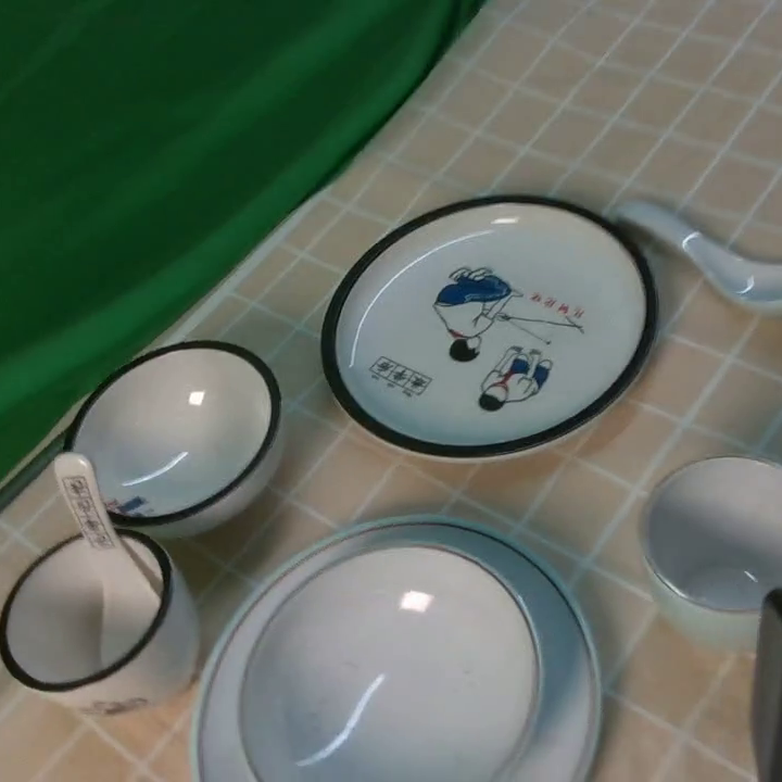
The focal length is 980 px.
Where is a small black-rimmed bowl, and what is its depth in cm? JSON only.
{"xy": [174, 436], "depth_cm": 52.8}
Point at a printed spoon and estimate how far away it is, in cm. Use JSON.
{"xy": [84, 506], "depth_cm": 41.9}
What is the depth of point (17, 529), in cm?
53.9
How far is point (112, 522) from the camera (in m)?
0.43
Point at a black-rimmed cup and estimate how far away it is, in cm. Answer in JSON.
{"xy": [159, 667], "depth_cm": 41.4}
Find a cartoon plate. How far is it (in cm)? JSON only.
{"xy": [490, 326], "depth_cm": 56.3}
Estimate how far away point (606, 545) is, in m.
0.47
